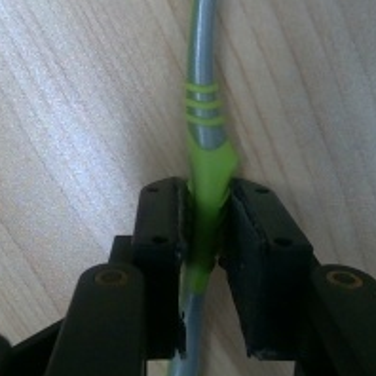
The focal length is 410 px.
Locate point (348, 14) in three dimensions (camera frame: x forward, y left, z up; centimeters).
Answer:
(9.4, -3.6, 3.9)

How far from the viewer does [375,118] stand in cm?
10.1

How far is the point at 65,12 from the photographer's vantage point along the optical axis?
9.3cm

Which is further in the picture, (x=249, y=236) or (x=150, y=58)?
(x=150, y=58)

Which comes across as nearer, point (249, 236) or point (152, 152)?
point (249, 236)

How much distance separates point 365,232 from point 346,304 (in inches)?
2.03

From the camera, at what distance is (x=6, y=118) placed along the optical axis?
0.329 ft

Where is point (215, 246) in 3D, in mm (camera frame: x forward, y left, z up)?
(92, -6, -13)

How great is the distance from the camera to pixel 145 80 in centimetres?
9.8

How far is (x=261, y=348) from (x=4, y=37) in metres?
0.088

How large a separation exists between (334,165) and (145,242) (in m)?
0.057

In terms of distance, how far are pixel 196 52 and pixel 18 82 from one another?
0.044 meters

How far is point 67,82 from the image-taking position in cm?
9.8

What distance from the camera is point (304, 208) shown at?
0.108 m

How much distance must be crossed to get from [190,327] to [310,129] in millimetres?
55

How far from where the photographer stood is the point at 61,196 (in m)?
0.107

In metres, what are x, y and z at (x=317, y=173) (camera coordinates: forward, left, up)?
(0.105, -0.032, 0.004)

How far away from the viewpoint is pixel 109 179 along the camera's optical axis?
105mm

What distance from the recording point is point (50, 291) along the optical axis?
4.52 inches

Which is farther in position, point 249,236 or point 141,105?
point 141,105

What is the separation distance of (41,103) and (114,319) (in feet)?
0.203
